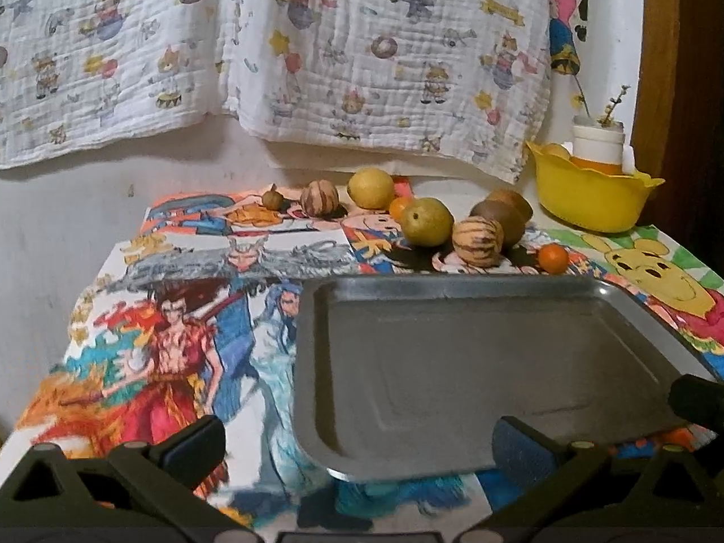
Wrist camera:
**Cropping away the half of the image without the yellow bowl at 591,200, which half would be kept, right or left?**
Right.

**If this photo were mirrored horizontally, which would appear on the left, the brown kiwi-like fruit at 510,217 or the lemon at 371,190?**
The brown kiwi-like fruit.

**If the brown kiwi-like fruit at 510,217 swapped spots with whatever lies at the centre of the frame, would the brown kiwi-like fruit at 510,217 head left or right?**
Left.

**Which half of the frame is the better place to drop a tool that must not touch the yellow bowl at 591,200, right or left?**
Left.

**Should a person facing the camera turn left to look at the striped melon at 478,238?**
Yes.

